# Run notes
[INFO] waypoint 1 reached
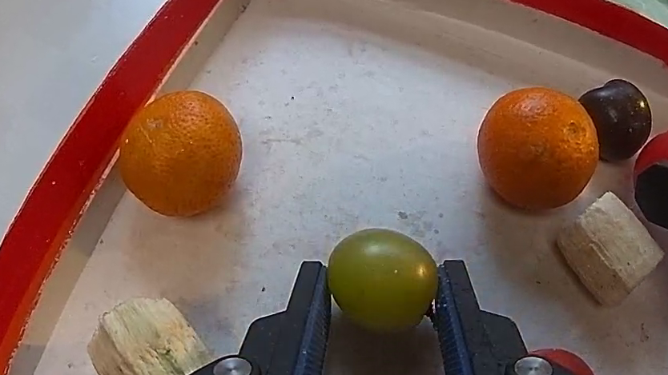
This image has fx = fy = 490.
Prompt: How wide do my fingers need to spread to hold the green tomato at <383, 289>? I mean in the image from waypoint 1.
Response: Approximately 2.7 cm

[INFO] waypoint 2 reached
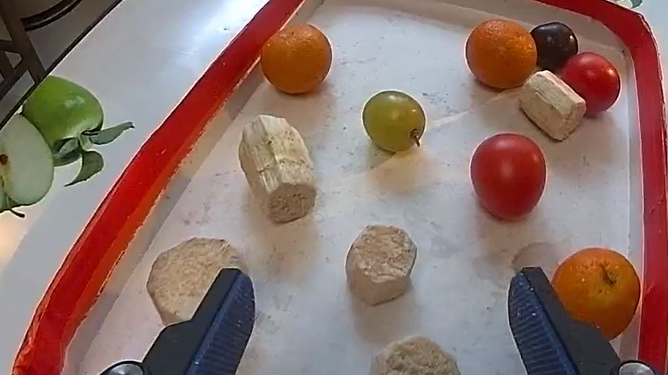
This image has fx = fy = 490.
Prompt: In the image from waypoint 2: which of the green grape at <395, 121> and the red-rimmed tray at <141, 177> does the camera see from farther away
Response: The green grape

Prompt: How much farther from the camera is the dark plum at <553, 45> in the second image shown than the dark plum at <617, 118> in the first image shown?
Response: 10.3 cm

